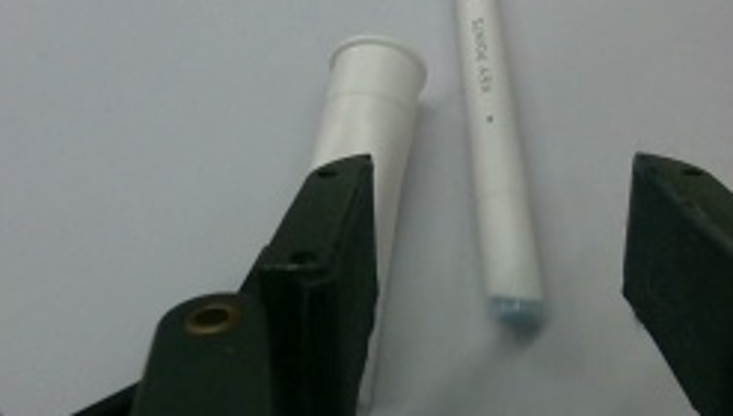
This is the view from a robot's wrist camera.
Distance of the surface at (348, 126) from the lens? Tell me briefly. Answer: In this image, the depth of the surface at (348, 126) is roughly 6 inches.
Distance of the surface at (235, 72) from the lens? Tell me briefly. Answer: In this image, the depth of the surface at (235, 72) is roughly 8 inches.
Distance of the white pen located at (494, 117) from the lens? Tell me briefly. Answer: In this image, the depth of the white pen located at (494, 117) is roughly 7 inches.
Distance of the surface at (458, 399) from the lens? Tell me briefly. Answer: In this image, the depth of the surface at (458, 399) is roughly 6 inches.
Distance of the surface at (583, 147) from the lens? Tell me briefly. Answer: In this image, the depth of the surface at (583, 147) is roughly 7 inches.
